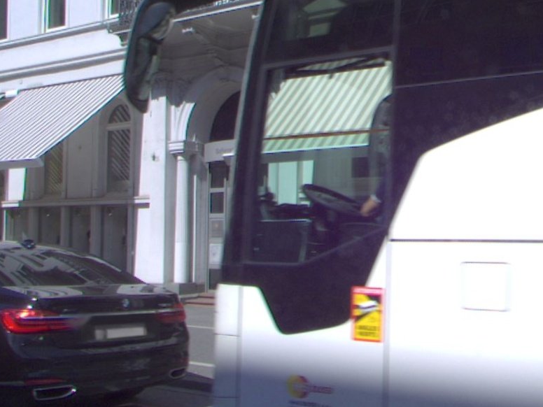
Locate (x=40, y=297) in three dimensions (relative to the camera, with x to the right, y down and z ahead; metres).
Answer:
(-1.67, 0.68, 5.64)

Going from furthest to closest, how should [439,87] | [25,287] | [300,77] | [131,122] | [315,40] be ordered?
[131,122], [25,287], [300,77], [315,40], [439,87]

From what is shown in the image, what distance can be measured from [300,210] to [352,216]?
0.94ft

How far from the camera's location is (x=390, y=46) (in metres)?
3.26

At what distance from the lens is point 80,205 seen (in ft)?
60.0

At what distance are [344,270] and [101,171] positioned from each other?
15.0m

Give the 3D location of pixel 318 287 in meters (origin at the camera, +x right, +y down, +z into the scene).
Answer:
(0.24, 0.39, 3.37)

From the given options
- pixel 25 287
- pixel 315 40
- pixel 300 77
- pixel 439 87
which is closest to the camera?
pixel 439 87

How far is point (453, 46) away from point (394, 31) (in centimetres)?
28

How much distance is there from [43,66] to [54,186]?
116 inches

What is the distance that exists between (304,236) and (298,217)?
34 cm

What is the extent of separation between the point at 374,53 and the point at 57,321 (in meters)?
3.54

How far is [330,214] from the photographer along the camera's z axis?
3.64 metres

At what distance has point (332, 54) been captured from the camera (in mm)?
3366

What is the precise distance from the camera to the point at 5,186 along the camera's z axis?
20914 millimetres

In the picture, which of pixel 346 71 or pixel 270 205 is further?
pixel 270 205

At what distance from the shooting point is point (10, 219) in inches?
785

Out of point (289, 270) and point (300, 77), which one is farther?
point (300, 77)

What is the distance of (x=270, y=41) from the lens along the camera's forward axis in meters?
3.81

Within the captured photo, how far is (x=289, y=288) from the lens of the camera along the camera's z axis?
3.46 meters

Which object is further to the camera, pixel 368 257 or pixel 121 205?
pixel 121 205

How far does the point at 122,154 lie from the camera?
59.9 feet

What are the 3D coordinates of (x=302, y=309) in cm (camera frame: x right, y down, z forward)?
(17, 51, 347)
